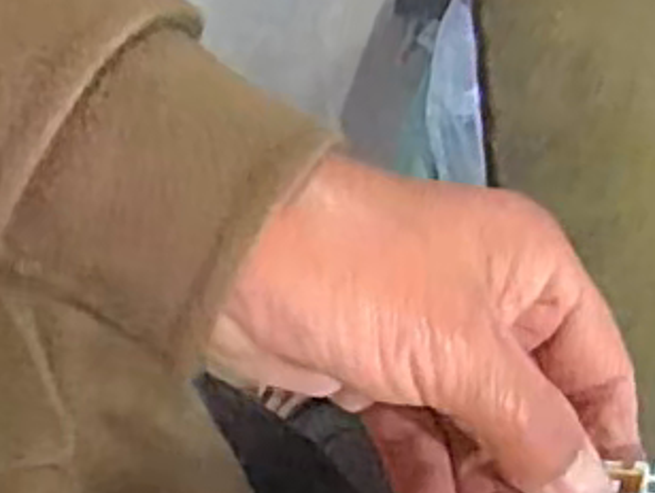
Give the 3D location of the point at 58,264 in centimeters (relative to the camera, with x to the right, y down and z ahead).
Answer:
(-6.3, 0.4, 28.1)

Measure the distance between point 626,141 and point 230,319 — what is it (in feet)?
0.457

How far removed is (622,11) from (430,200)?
119 mm

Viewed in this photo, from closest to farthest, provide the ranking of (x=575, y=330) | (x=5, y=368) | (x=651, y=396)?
(x=575, y=330)
(x=651, y=396)
(x=5, y=368)

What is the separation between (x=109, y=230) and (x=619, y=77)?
0.164m

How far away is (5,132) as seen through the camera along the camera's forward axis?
26.5cm

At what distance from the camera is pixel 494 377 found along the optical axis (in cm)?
26.6

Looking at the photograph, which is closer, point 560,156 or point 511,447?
point 511,447

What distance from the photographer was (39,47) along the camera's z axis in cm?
26.1

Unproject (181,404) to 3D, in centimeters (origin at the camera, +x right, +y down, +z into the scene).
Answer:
(-5.4, 5.9, 44.2)

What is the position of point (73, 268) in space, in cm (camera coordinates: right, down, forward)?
(-5.9, 0.5, 28.0)

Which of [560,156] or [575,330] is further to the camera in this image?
[560,156]

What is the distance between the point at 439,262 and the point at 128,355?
0.207m

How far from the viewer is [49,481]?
0.378 metres

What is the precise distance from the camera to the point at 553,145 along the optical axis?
0.349 metres

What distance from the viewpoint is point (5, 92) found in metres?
0.260

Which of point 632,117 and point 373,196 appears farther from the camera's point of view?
point 632,117

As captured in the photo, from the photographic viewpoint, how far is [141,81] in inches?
10.50

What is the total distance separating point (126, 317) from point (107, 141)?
4.2 centimetres

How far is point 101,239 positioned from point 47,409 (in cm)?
13.1

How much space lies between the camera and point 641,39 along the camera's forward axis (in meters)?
0.354

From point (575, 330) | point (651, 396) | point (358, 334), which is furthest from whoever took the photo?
point (651, 396)

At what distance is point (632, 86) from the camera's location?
351 millimetres
